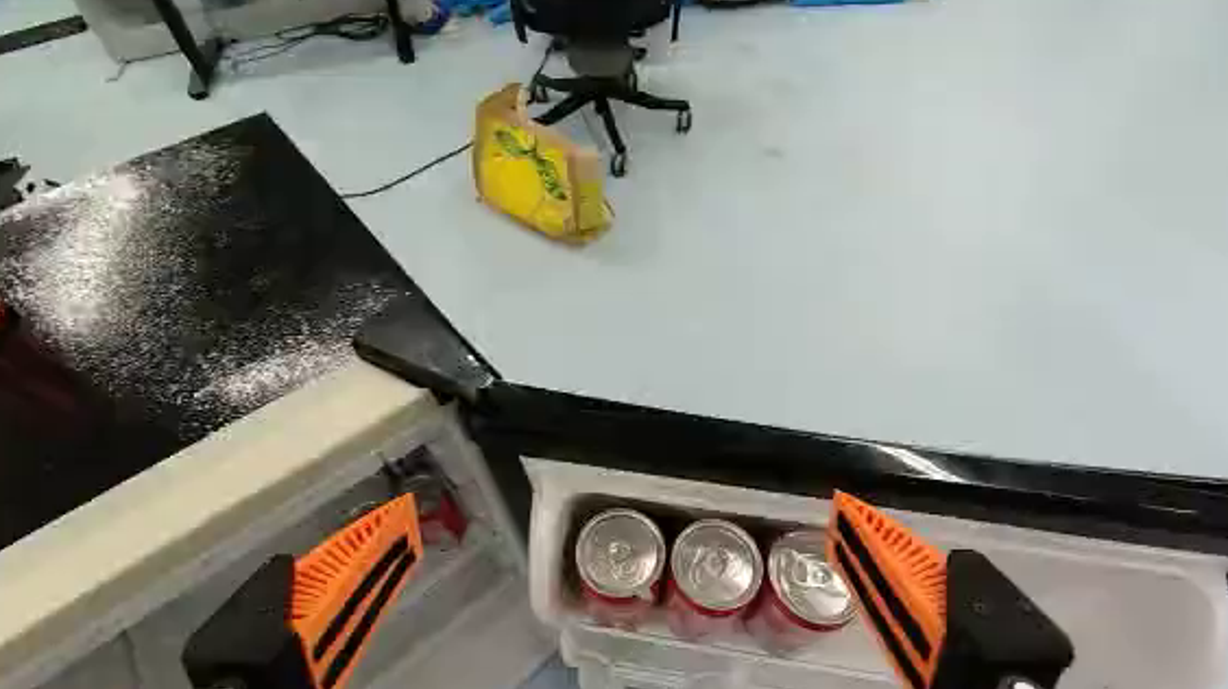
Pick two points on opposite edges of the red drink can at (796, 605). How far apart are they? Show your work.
True span ≈ 5.6 cm
Opposite edges: (772, 550), (813, 642)
Span in pixels = √((813 - 772)² + (642 - 550)²) = 101 px
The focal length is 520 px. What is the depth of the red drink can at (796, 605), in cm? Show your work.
Distance = focal length × true span / span in pixels = 520 × 5.6 / 101 = 28.8 cm
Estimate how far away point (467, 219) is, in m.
1.670
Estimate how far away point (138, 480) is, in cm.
26.4
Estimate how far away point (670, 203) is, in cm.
170.4
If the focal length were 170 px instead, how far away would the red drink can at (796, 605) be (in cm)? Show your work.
Distance = focal length × true span / span in pixels = 170 × 5.6 / 101 = 9.4 cm
